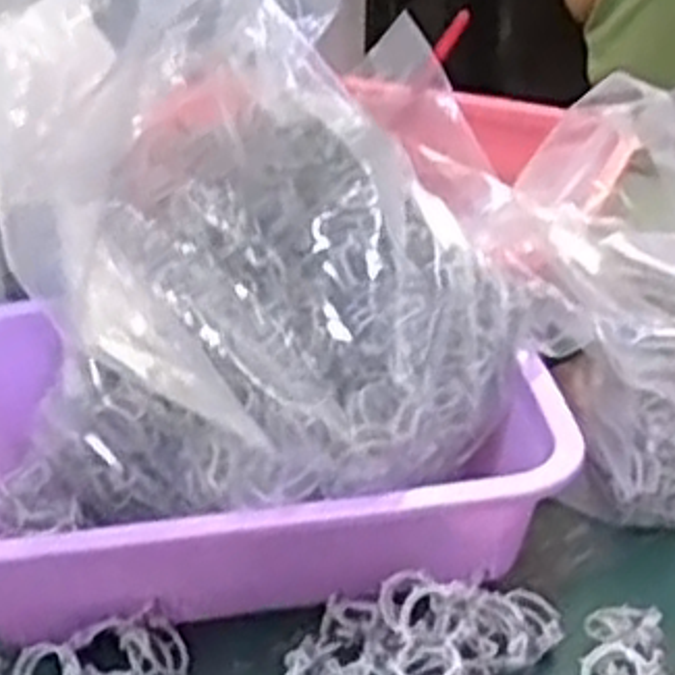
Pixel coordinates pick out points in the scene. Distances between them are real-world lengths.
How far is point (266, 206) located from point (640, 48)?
0.827 metres

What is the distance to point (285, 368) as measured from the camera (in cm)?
53.5

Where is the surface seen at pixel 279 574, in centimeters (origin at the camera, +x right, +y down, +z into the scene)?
(-2.3, 9.5, 52.6)

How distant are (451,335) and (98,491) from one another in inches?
6.21

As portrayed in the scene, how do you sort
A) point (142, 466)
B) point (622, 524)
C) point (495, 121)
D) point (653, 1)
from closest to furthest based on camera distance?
point (142, 466)
point (622, 524)
point (495, 121)
point (653, 1)

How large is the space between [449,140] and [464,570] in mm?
336

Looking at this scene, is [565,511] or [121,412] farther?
[565,511]

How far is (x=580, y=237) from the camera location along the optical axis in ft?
2.020

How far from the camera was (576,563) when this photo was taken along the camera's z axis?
558 millimetres

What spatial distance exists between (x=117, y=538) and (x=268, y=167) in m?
0.166

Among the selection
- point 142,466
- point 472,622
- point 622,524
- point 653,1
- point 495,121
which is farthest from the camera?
point 653,1

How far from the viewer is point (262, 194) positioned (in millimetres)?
548

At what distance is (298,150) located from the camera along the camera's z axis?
55.5cm

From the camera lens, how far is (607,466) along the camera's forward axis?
22.33 inches

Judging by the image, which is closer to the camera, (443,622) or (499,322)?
(443,622)

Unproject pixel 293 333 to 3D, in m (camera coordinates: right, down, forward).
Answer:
(-0.018, -0.002, 0.536)

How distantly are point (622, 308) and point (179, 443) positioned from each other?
0.226 metres

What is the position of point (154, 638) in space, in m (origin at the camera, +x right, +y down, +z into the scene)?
(-0.070, 0.116, 0.514)

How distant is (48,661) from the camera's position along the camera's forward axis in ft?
1.630

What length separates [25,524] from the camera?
535 millimetres

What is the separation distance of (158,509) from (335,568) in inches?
2.96

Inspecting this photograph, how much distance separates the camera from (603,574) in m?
0.546
